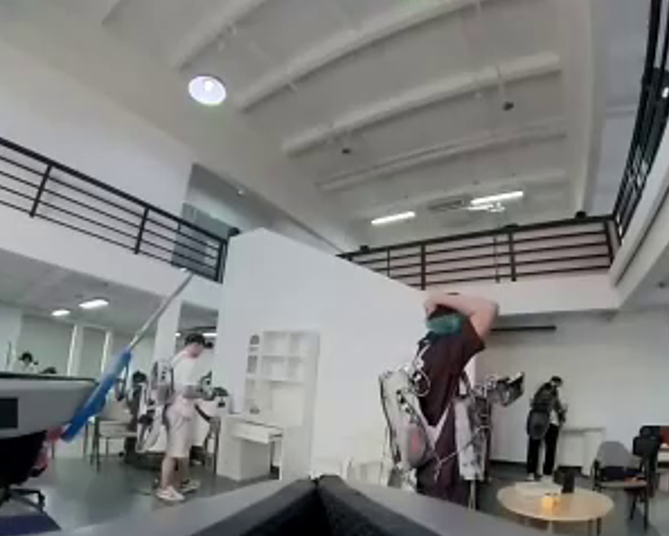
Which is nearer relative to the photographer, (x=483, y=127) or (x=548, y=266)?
(x=548, y=266)

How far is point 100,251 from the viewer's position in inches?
160.67

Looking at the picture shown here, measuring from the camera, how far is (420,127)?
6.486m

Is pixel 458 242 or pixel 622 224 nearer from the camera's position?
pixel 622 224

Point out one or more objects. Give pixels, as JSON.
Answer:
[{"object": "scissors", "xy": [109, 383]}]

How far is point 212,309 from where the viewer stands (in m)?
5.504

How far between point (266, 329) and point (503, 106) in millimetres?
5068

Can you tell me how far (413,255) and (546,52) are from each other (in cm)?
403.6

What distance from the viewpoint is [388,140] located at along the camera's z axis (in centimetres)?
696.2

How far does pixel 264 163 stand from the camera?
7.204m

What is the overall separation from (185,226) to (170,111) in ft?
7.066

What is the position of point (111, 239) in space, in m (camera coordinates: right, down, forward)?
(-3.226, -0.482, 4.458)

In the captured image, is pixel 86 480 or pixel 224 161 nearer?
pixel 86 480

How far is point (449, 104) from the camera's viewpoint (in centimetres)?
588.6

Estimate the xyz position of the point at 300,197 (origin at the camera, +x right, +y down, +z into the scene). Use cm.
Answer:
(-78.2, -167.3, 799.6)

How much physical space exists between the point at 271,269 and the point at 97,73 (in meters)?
4.210

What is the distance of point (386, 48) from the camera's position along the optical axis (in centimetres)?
516.2

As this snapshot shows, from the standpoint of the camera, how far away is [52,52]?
12.505 feet
